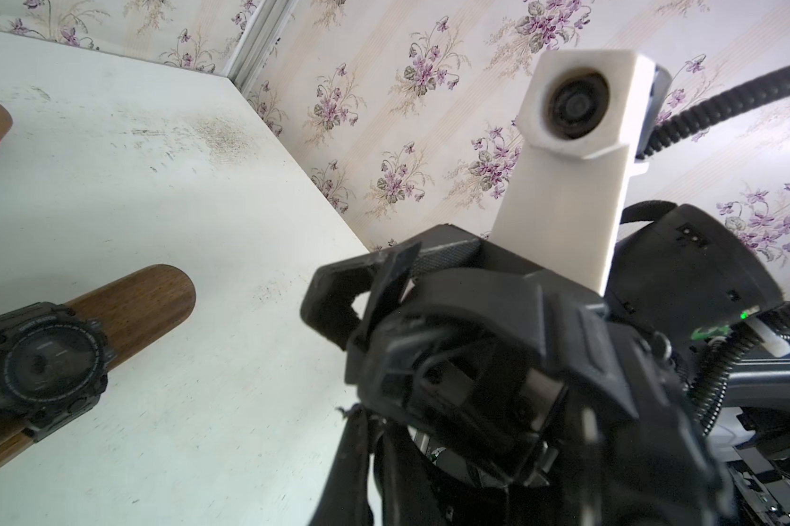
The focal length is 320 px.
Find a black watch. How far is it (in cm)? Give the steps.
Position in the image: (44, 379)
Endpoints: (26, 307), (64, 424)
Size in pixels = √((64 − 26)² + (424 − 307)²) = 123 px
Actual size ≈ 6.5 cm
Depth = focal length × actual size / size in pixels = 320 × 6.5 / 123 = 16.9 cm
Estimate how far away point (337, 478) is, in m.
0.07
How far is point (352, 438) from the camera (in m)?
0.08
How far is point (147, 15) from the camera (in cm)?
52.4
